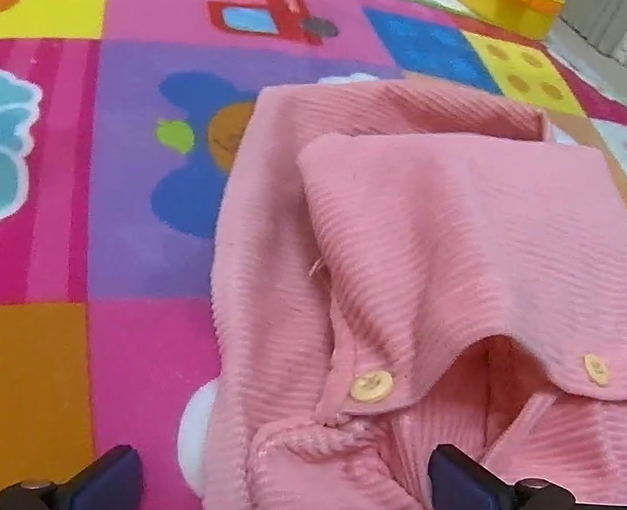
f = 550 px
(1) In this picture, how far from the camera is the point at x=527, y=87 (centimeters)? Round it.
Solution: The camera is 43 centimeters from the point at x=527, y=87.
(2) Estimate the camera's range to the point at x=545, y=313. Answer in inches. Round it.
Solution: 6 inches.
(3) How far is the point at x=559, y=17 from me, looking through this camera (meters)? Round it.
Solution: Around 1.34 meters.
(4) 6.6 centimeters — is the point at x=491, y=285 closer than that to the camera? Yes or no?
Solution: No
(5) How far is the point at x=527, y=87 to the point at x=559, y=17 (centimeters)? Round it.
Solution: roughly 118 centimeters
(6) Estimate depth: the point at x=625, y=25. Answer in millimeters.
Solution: It's about 1210 millimeters away.
